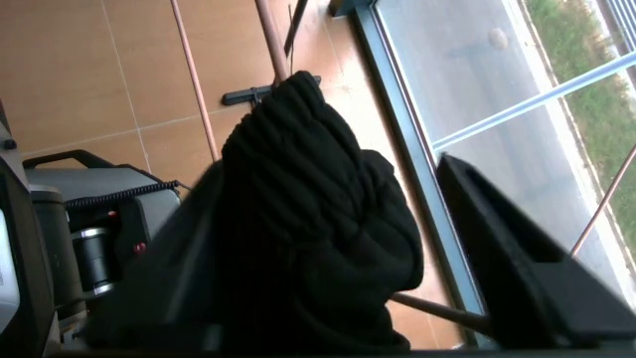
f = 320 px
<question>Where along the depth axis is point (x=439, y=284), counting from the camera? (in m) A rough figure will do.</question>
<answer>Approx. 1.16m.</answer>
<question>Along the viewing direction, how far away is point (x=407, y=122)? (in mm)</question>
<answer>Approx. 1134mm.</answer>
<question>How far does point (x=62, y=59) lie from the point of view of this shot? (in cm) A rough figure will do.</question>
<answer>Approx. 101cm.</answer>
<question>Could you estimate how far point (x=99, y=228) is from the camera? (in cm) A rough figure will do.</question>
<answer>Approx. 82cm.</answer>
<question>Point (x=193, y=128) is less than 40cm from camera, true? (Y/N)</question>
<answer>N.</answer>
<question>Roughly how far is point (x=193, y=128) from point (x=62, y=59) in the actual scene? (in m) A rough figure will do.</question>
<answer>Approx. 0.46m.</answer>
